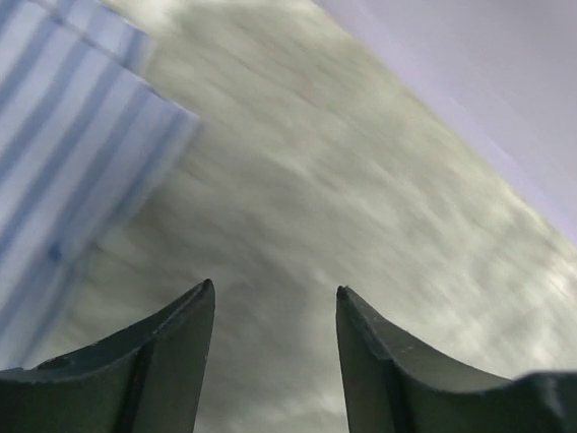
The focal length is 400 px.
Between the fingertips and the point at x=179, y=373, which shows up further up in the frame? The fingertips.
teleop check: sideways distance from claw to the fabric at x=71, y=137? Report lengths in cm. 7.0 centimeters left.
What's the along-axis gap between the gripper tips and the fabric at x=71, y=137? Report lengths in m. About 0.033 meters.
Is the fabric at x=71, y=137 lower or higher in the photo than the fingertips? Higher.
